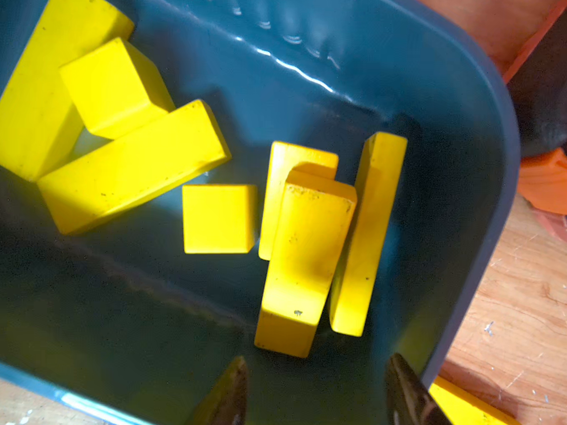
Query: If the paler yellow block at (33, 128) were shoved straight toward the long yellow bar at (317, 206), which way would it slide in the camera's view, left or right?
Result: Right.
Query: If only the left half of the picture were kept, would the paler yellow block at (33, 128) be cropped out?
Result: No.
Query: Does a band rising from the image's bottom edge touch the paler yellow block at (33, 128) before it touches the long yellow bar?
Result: No.
